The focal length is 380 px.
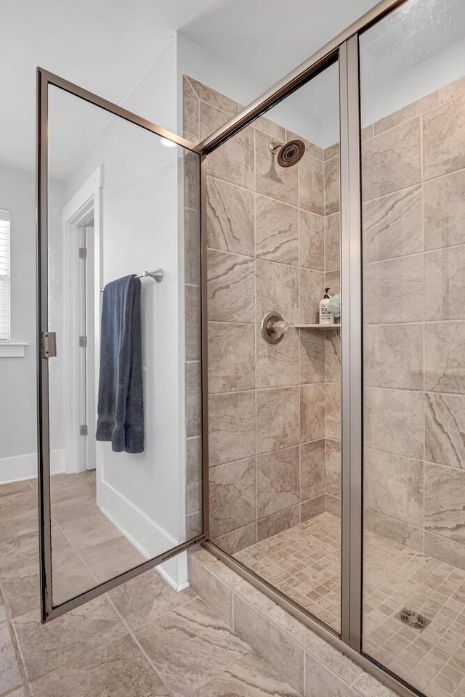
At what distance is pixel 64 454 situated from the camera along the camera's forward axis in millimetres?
1242

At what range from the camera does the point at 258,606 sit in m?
1.28

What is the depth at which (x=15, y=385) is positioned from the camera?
105 inches

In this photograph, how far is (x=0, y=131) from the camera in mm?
2066

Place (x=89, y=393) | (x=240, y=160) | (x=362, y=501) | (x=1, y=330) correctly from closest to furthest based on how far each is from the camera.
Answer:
(x=362, y=501) < (x=89, y=393) < (x=240, y=160) < (x=1, y=330)

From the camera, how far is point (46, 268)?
1.16 m

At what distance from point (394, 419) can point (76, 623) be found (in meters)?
1.35

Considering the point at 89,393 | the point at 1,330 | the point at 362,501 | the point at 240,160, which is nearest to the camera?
the point at 362,501

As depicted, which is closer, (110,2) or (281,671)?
(281,671)

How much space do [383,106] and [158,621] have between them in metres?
1.87

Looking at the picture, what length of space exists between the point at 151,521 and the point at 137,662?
1.46 ft

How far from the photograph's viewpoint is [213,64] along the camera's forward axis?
170 cm

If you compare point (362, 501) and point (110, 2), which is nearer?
point (362, 501)

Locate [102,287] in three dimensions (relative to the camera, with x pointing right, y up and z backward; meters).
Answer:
(-0.47, 0.22, -1.37)

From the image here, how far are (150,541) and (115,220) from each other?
1.26 m

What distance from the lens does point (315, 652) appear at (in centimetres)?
109

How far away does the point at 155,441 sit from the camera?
1563 mm

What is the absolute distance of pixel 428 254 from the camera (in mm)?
1118

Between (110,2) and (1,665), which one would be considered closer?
(1,665)

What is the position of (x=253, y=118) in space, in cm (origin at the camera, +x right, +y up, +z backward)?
(8, 89, -147)

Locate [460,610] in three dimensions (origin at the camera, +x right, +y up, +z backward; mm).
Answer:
(652, -749, -1085)

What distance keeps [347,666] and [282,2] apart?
2.26m

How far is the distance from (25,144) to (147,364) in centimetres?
152
